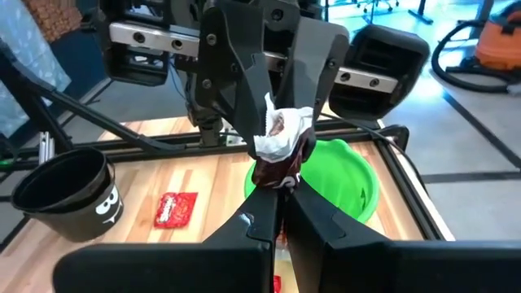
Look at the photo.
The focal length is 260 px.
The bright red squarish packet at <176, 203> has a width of 7.0 centimeters.
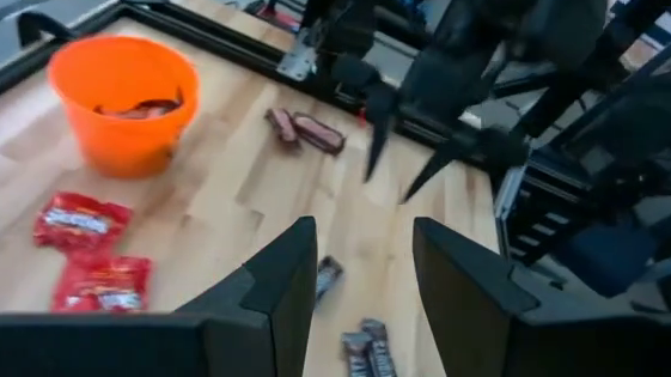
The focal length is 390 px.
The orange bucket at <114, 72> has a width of 14.4 centimeters.
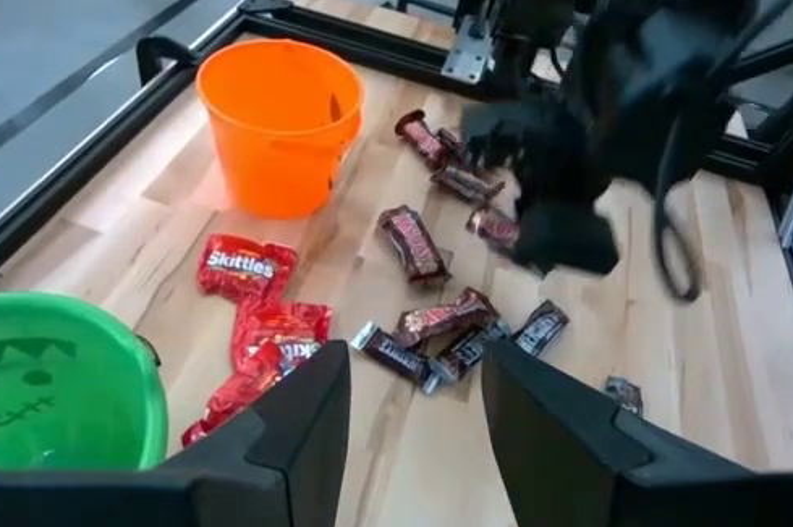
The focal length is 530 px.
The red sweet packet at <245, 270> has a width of 7.8 centimeters.
